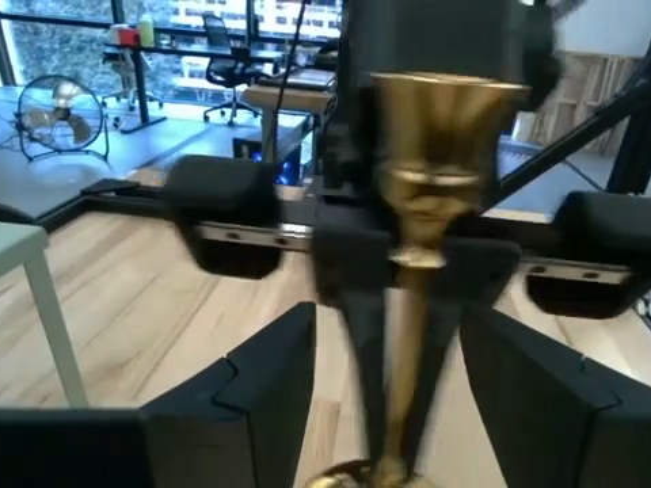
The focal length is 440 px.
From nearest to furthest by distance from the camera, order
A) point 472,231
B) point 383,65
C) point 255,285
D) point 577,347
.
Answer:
point 383,65, point 472,231, point 577,347, point 255,285

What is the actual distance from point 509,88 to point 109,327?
0.422 meters

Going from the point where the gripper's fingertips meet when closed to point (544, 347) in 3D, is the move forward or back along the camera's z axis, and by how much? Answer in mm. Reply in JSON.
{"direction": "back", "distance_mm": 32}

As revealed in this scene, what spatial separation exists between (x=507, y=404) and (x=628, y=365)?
432 mm

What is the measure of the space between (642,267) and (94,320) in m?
0.451

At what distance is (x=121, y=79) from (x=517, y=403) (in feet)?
17.447

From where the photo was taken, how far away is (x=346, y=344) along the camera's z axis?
423 mm

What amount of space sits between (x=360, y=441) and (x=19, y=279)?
0.415 metres

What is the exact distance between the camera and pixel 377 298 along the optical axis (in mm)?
157

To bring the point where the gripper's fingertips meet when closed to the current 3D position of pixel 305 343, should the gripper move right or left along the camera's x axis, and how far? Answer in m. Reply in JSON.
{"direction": "left", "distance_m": 0.021}

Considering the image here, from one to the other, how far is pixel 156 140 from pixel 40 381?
4287mm

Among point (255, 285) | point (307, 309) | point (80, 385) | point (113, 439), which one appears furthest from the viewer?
point (255, 285)

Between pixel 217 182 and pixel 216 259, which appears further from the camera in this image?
pixel 216 259

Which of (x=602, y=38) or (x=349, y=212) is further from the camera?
(x=602, y=38)

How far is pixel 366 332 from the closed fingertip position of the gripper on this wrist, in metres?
0.048

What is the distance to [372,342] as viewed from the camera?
0.155m

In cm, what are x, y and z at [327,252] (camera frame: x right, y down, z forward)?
(0.1, 0.3, 15.5)

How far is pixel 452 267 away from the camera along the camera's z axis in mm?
154

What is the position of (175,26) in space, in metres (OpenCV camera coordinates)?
(-1.488, -2.169, 4.466)

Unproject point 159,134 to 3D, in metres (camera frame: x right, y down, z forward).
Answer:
(-1.631, -1.075, 4.428)

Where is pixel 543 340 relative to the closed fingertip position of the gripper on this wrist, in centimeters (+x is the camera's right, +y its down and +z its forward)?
(2.4, -0.2, -2.9)

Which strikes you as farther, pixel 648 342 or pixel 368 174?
pixel 648 342

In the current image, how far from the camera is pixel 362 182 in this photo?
171 mm

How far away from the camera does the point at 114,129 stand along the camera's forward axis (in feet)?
14.931

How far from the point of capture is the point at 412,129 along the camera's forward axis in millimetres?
125

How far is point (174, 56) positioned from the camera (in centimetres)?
460.3

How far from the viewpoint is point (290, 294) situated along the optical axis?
1.628ft
